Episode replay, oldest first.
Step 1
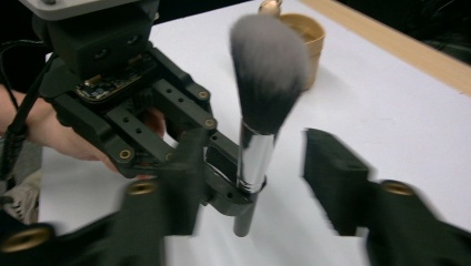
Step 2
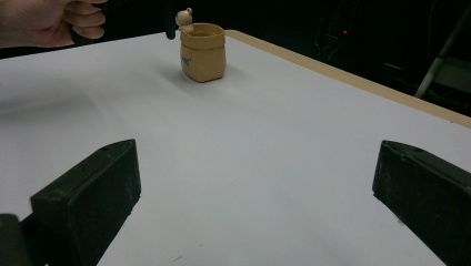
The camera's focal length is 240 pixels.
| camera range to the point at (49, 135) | 11 inches. |
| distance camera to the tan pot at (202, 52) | 15 inches. |
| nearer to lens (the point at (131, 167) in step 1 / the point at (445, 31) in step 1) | The point at (131, 167) in step 1. |
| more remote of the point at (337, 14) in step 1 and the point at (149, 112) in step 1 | The point at (337, 14) in step 1. |
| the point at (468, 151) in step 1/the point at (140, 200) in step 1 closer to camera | The point at (140, 200) in step 1. |
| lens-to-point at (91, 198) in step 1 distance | 9 inches. |
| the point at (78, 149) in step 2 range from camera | 11 inches. |
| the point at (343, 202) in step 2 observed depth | 9 inches. |
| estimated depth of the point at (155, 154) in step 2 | 10 inches. |
